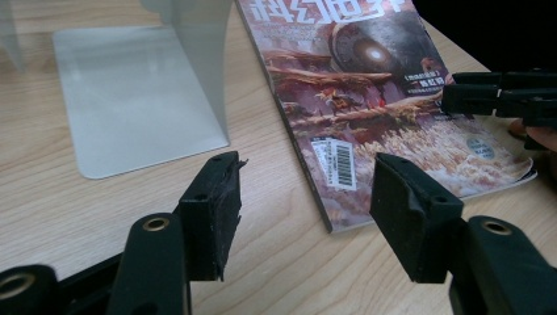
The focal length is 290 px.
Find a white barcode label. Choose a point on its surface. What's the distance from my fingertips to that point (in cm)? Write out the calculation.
Where the fingertips would meet: at (303, 176), depth ≈ 11.4 cm
White barcode label: at (333, 150), depth ≈ 19.5 cm
Forward = object depth - fingertip depth = 19.5 - 11.4 = 8.1 cm
Right of the fingertips ≈ 2.7 cm
Down from the fingertips ≈ -1.3 cm
Straight-line distance = √(forward² + right² + down²) = √(8.1² + 2.7² + (-1.3)²) = 8.6 cm
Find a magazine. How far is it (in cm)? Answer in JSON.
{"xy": [359, 75], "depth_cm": 25.6}
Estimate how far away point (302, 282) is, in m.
0.149
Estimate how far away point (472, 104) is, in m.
0.239
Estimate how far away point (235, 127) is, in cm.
19.7
